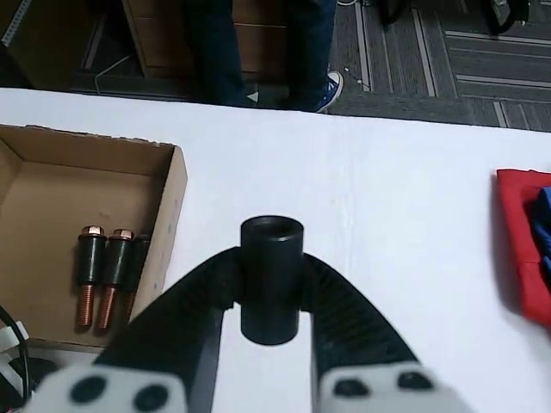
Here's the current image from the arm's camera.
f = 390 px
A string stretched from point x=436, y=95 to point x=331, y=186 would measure 107 cm.
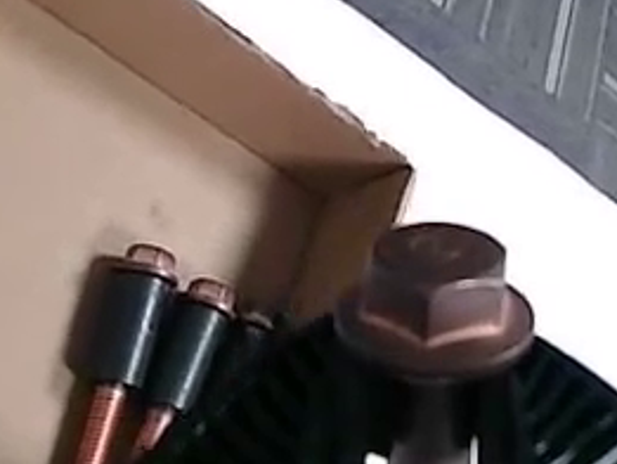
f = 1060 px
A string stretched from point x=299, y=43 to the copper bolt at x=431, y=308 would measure 35 cm.
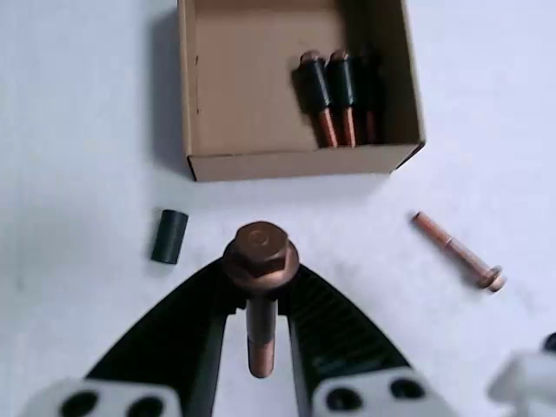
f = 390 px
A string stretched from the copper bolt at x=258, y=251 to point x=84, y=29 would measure 31 cm.
